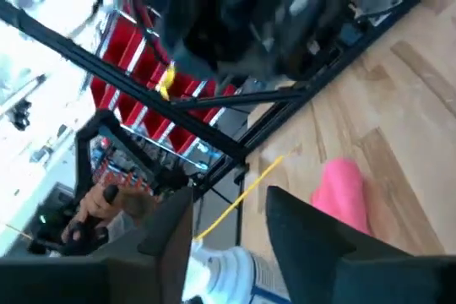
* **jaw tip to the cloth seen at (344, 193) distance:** 28.1 centimeters
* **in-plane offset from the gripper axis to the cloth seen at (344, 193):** 16.0 centimeters right, then 11.1 centimeters down
